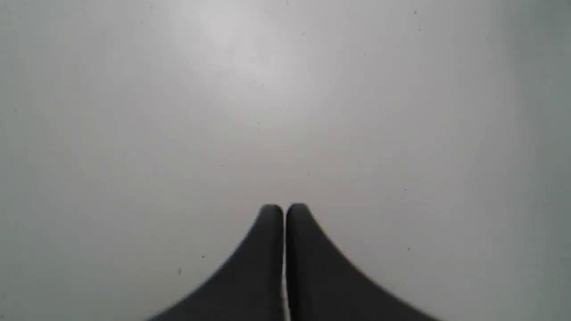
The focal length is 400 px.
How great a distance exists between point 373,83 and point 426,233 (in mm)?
102

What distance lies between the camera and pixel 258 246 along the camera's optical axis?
0.089 m

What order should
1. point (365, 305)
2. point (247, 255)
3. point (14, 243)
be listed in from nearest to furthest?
point (365, 305), point (247, 255), point (14, 243)

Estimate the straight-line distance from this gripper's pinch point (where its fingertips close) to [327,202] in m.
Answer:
0.129

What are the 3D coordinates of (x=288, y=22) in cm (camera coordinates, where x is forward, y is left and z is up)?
(25.2, -0.5, 7.2)

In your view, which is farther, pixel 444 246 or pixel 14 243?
pixel 444 246

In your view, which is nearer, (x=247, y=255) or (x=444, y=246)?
(x=247, y=255)

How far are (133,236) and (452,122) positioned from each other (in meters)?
0.212

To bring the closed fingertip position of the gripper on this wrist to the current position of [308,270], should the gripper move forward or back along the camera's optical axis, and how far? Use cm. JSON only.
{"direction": "back", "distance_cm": 4.2}

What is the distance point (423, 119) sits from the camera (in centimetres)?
26.6

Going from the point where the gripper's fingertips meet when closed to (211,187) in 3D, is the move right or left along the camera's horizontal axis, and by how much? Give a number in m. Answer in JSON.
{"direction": "left", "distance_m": 0.042}

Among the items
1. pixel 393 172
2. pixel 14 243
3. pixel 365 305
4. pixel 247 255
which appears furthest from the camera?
pixel 393 172

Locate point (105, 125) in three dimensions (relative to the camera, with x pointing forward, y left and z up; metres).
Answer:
(0.225, 0.097, 0.006)

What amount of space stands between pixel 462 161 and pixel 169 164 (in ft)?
0.619

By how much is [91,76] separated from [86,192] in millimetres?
64

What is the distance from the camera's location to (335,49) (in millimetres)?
256

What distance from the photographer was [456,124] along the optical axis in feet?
0.889

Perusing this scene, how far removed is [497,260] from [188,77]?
0.231m

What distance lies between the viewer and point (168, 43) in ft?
0.776

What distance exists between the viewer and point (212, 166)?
0.771 ft

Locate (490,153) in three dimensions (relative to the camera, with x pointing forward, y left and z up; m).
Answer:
(0.274, -0.142, -0.011)

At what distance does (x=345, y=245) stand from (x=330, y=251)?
0.550 feet

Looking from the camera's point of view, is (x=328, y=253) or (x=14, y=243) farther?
(x=14, y=243)

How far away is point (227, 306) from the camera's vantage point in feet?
0.212

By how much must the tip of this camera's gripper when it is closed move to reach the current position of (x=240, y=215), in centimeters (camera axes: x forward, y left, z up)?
(11.4, 2.6, -1.7)

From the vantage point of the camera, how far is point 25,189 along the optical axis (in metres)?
0.213

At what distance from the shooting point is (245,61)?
24.4 centimetres
